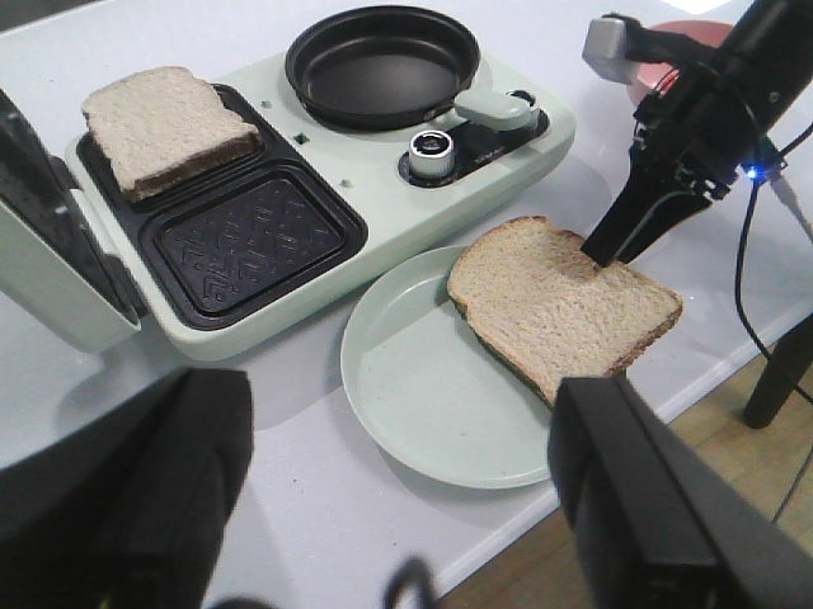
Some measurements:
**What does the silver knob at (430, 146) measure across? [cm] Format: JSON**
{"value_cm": 3.3}

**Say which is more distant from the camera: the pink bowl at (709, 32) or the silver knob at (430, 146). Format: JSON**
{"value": "pink bowl"}

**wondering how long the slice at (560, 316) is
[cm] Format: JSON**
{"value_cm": 13.5}

